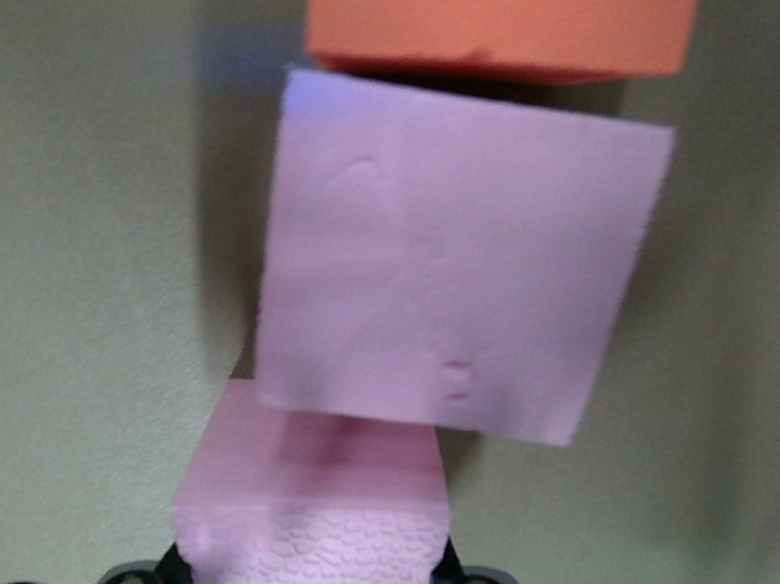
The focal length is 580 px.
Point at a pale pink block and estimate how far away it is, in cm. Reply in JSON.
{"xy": [312, 517], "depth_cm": 12.0}
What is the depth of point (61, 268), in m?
0.16
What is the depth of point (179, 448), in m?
0.18
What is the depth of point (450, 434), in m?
0.18
